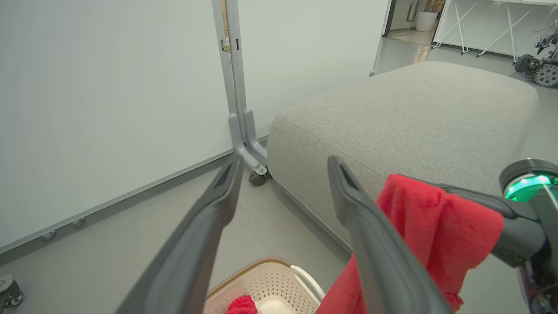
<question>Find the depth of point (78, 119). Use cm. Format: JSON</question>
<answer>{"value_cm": 53.7}</answer>
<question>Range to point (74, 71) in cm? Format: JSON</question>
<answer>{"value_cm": 49.3}</answer>
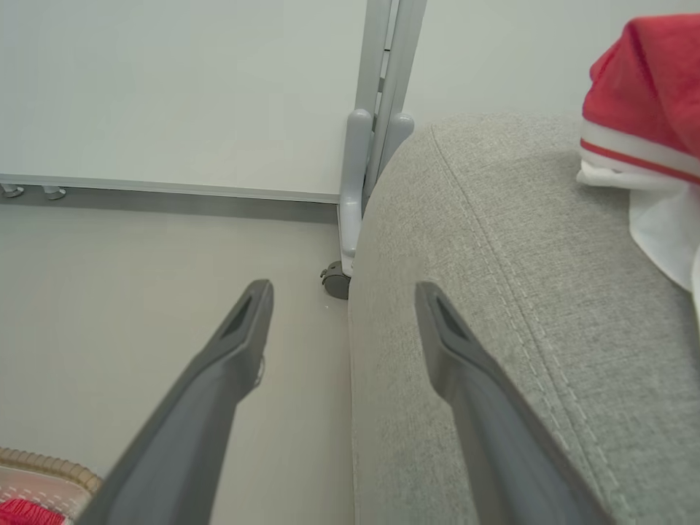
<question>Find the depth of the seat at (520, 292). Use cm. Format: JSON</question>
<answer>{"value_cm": 15.8}</answer>
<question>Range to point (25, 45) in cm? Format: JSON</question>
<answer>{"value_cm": 46.8}</answer>
